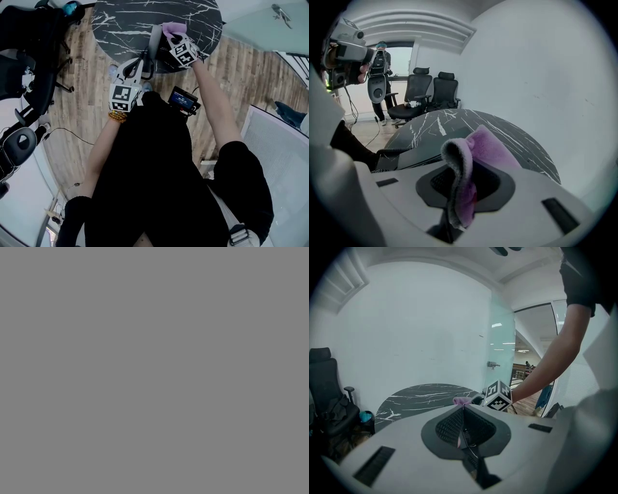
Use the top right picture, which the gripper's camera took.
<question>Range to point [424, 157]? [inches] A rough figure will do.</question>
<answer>approximately 5 in</answer>
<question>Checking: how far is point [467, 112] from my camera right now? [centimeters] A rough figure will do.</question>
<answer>approximately 54 cm</answer>
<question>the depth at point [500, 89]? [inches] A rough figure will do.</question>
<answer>approximately 26 in</answer>
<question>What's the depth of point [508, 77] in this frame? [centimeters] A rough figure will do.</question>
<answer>approximately 57 cm</answer>
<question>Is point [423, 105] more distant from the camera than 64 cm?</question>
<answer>yes</answer>
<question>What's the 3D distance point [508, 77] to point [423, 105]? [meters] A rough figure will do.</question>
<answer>approximately 1.20 m</answer>
